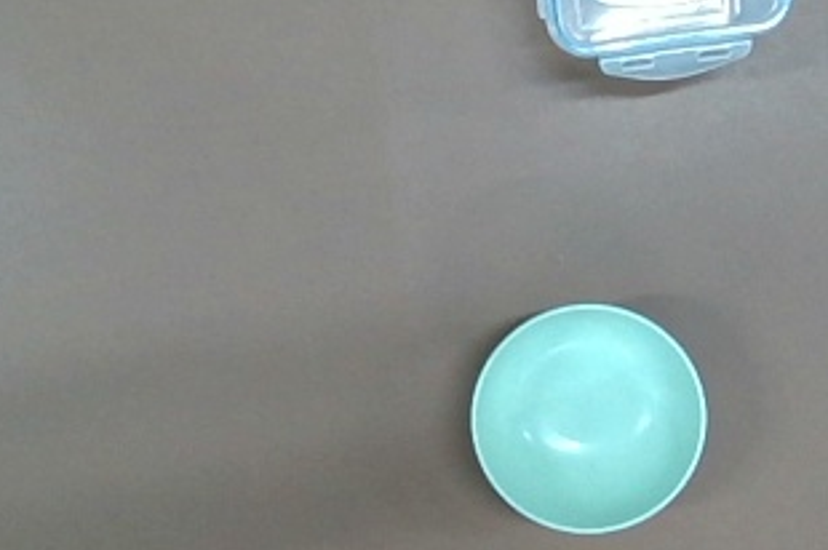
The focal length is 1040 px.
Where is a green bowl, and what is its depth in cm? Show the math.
Position in the image: (586, 404)
Opposite edges: (471, 419), (706, 419)
Apparent span = 706 - 471 = 235 px
Actual span ≈ 14.0 cm
Distance from the camera = focal length · actual span / apparent span = 1040 · 14.0 / 235 = 62.0 cm
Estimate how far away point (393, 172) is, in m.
0.627
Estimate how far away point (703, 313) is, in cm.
63.3
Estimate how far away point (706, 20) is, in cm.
55.2
